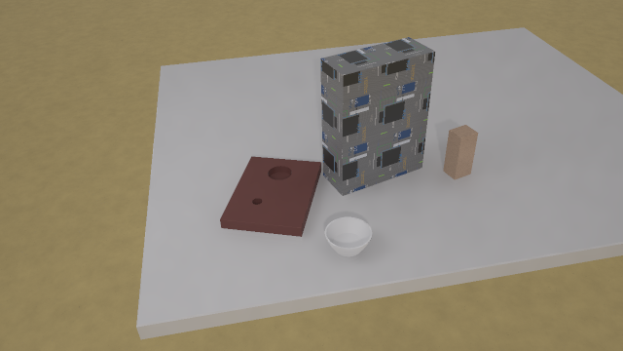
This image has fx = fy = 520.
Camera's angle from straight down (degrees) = 54
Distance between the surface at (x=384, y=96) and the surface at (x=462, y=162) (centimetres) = 19.5
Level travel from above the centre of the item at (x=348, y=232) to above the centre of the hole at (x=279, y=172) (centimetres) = 20.2
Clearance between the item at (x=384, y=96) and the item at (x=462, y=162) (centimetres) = 3.7
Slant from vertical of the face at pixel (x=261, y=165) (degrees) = 90
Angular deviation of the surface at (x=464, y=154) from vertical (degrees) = 0
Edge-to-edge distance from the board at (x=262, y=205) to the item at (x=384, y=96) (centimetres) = 0.5
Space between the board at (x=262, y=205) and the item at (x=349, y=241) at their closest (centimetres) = 4.1
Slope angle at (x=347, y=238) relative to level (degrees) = 1
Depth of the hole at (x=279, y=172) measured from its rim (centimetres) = 1.3
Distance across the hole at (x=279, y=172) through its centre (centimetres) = 4.2
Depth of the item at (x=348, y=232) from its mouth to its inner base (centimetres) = 2.2
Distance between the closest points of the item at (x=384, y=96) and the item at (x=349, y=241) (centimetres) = 8.7
